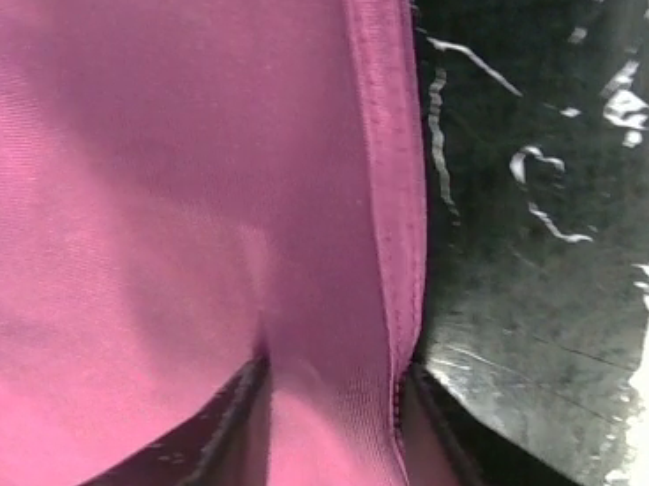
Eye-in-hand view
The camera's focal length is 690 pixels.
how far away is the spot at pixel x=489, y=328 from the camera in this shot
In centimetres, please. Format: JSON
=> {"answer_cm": 14}
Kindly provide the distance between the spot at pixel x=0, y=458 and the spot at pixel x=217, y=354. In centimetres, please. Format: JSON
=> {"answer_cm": 7}
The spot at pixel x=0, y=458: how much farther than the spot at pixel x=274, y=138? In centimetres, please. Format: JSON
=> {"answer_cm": 5}
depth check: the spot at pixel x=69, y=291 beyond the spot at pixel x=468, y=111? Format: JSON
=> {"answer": true}
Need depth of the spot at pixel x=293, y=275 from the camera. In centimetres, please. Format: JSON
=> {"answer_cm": 14}
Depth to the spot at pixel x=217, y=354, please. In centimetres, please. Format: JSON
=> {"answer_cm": 15}
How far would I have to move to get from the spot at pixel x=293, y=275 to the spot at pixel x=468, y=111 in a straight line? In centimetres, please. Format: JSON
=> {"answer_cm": 5}
